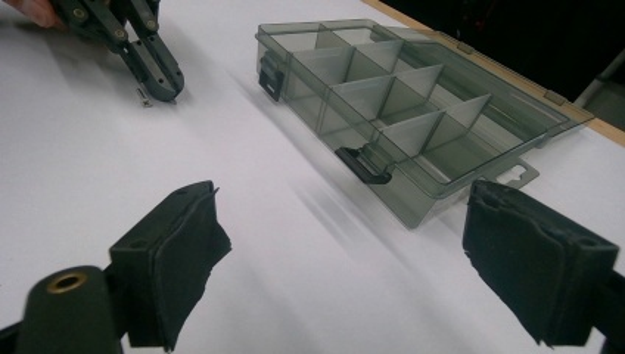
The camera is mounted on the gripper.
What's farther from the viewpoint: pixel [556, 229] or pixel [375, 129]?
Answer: Pixel [375, 129].
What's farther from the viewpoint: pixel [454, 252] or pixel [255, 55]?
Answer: Pixel [255, 55].
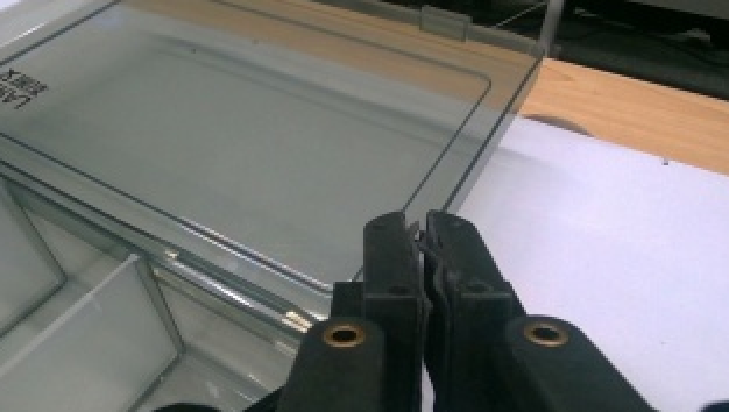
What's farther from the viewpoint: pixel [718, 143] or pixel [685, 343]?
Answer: Pixel [718, 143].
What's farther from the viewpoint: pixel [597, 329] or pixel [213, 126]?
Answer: Pixel [213, 126].
